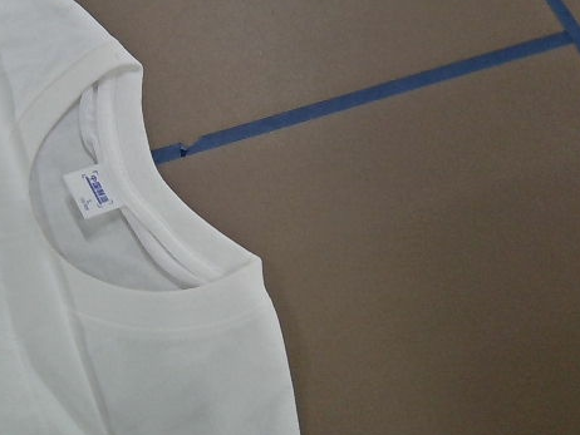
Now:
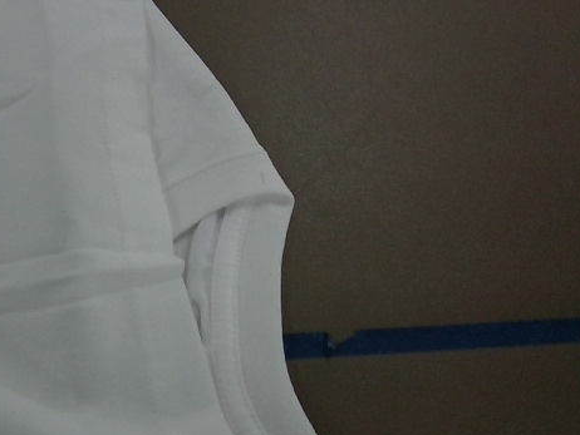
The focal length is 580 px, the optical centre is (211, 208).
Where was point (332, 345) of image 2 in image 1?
[184, 148]
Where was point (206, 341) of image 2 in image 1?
[101, 163]
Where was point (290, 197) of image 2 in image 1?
[139, 65]
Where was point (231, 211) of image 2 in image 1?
[102, 82]
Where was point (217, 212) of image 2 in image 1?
[92, 85]
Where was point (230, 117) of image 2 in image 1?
[88, 23]
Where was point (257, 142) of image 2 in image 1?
[111, 35]
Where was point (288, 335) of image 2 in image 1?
[154, 148]
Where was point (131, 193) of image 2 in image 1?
[31, 88]
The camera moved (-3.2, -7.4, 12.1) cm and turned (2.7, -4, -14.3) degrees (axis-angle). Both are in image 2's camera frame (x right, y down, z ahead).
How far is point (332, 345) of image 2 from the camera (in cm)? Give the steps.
In image 1: (184, 148)
Lens distortion: small
Corrected for the turn = (184, 148) rotated by (-2.7, 4, 14.3) degrees = (236, 175)
Parallax in y = 175 - 345 = -170 px
Pixels from centre = 175 - 208 = -33 px
Depth = (focal length × move down - pixels from centre × move ahead) / parallax = (580 × (-7.4) - (-33) × 12.1) / (-170) = (-4292 - (-399.3)) / (-170) = -3892.7 / (-170) = 22.9 cm
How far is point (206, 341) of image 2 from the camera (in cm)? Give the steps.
In image 1: (101, 163)
Lens distortion: small
Corrected for the turn = (101, 163) rotated by (-2.7, 4, 14.3) degrees = (153, 170)
Parallax in y = 170 - 341 = -171 px
Pixels from centre = 170 - 208 = -38 px
Depth = (focal length × move down - pixels from centre × move ahead) / parallax = (580 × (-7.4) - (-38) × 12.1) / (-171) = (-4292 - (-459.8)) / (-171) = -3832.2 / (-171) = 22.4 cm
